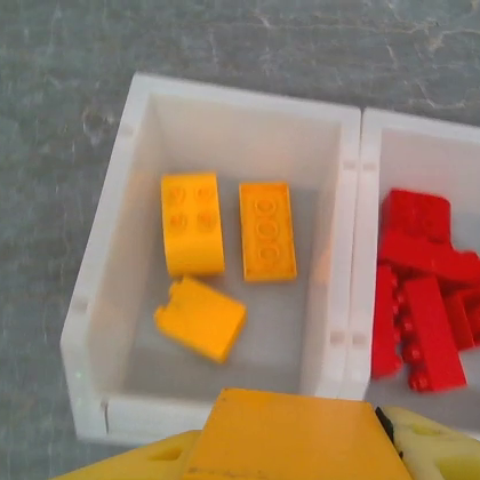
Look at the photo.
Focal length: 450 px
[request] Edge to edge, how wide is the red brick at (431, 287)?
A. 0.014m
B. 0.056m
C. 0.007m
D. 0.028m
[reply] D. 0.028m
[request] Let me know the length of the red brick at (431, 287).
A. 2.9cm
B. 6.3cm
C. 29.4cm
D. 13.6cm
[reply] B. 6.3cm
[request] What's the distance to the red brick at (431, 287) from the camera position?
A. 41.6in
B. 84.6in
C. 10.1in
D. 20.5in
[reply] C. 10.1in
